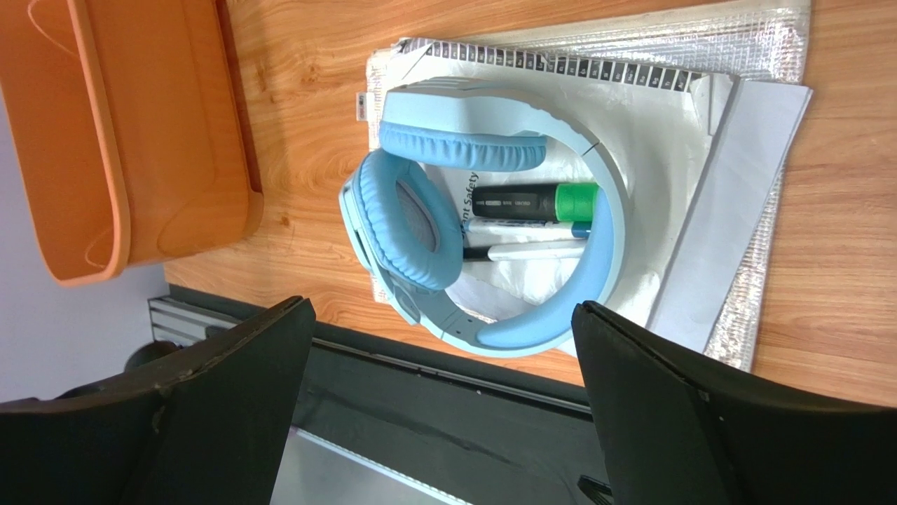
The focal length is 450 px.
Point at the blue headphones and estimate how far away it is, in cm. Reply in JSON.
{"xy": [462, 123], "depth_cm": 26.5}
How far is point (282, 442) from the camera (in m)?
0.123
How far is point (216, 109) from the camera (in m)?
0.514
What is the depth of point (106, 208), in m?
0.625
